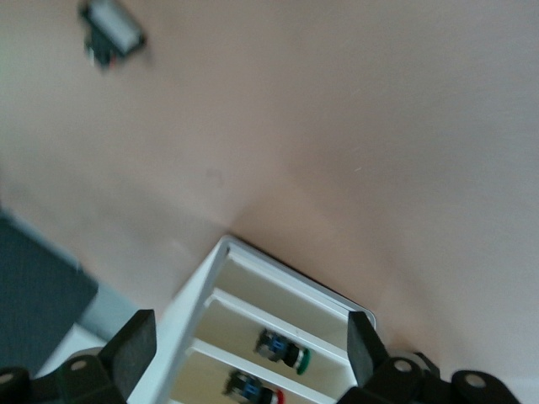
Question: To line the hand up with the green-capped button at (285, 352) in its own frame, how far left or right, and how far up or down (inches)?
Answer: right by 1.2 in, then down by 7.0 in

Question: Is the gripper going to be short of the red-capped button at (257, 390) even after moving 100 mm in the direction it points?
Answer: yep

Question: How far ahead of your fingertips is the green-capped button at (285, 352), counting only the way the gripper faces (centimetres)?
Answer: 29.6 cm

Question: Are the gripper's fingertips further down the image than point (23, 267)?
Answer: yep

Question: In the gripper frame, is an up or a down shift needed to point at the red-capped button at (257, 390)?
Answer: down

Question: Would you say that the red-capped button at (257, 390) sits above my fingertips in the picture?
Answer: nope

